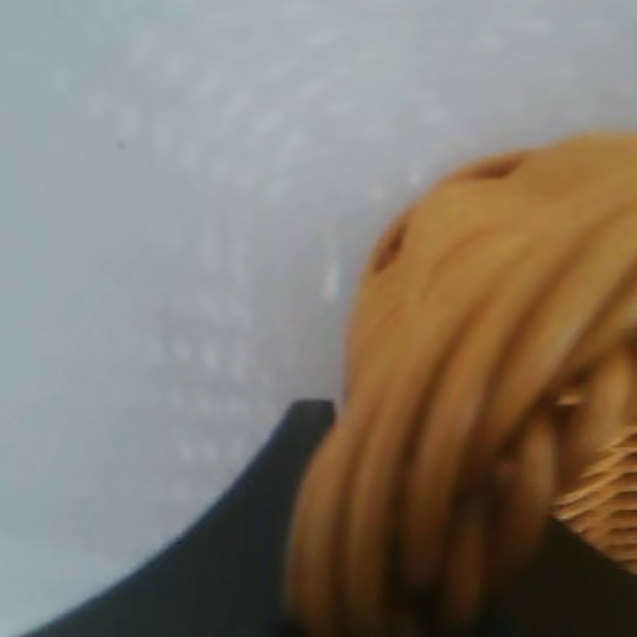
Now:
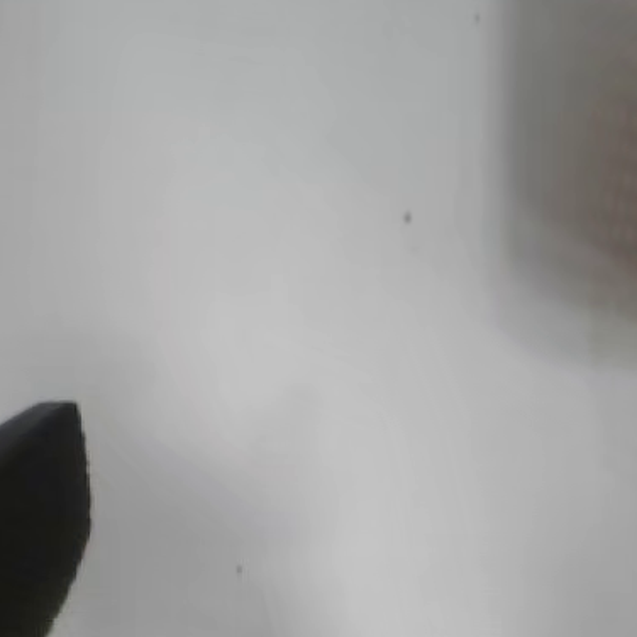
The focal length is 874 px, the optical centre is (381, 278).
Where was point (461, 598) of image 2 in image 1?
out of view
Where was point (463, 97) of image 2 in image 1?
out of view
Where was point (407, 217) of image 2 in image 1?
out of view
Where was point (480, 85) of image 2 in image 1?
out of view
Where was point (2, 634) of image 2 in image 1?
on the gripper
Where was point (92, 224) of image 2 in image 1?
out of view
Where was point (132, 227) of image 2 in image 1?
out of view
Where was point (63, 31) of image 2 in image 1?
out of view
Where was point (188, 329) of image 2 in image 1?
out of view
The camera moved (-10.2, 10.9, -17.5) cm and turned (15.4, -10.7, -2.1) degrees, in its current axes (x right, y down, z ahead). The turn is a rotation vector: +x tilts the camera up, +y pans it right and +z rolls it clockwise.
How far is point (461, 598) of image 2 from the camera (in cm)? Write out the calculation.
Same point in image 1: out of view, so can't triangulate
Depth ≈ 36.9 cm
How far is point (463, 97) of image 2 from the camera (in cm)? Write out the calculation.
Same point in image 1: out of view, so can't triangulate
Depth ≈ 32.8 cm
